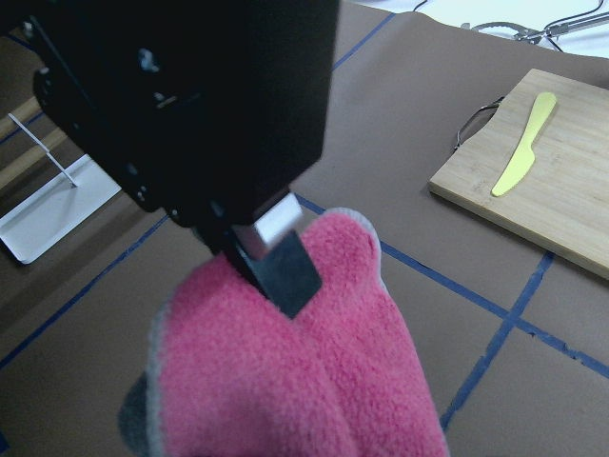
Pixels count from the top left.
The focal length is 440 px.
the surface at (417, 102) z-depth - 23.9 inches
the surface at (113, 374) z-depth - 17.7 inches
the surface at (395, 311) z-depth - 6.6 inches
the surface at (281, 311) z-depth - 5.6 inches
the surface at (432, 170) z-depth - 20.8 inches
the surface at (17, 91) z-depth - 33.3 inches
